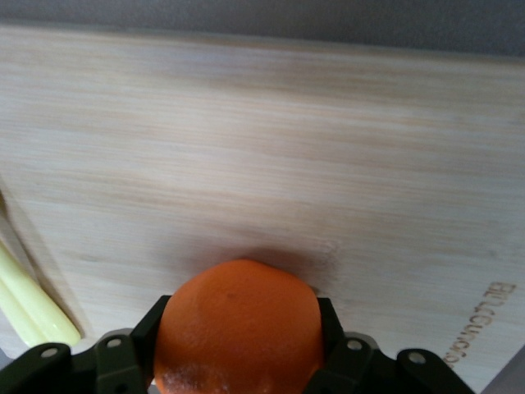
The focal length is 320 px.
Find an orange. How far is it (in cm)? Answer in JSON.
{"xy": [239, 330], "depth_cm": 11.2}
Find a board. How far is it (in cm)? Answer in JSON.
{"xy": [165, 156], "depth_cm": 12.3}
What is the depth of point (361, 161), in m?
0.11
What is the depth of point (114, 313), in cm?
19.0
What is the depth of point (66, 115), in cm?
12.0
